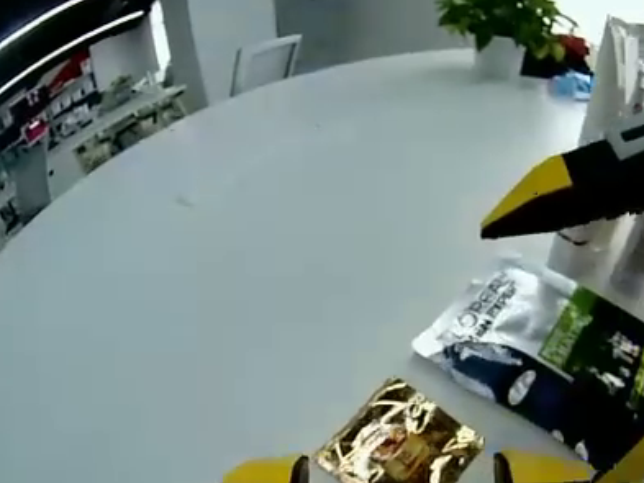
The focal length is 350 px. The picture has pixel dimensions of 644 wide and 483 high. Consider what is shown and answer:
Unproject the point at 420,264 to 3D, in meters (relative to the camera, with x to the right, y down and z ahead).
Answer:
(0.072, 0.016, 0.248)

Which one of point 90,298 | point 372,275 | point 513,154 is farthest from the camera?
point 513,154

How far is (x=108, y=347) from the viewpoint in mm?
245

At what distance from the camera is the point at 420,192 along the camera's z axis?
328 millimetres

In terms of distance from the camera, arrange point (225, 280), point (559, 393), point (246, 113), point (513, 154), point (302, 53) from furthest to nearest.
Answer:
point (302, 53) → point (246, 113) → point (513, 154) → point (225, 280) → point (559, 393)

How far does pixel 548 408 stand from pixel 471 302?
8.8 cm

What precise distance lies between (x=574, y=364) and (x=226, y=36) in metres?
2.759

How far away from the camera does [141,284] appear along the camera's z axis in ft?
0.990

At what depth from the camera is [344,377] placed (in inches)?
7.29

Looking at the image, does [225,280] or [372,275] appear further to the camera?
[225,280]

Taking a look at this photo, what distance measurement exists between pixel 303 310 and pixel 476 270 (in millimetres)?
126

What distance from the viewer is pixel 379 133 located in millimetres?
479

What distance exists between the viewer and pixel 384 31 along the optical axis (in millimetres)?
2399

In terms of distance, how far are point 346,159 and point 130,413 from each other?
34.9 centimetres

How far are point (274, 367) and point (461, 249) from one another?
16.2 centimetres

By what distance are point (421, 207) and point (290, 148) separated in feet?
0.811

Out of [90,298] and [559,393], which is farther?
[90,298]

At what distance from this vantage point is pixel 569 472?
0.194 feet

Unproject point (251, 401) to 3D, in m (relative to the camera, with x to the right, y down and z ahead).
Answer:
(-0.044, 0.090, 0.184)

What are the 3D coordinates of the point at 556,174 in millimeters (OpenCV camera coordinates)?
(90, -31, 114)

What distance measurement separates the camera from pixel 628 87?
0.130 m

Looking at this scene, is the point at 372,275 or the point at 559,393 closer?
the point at 559,393

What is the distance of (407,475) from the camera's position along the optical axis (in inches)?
5.21
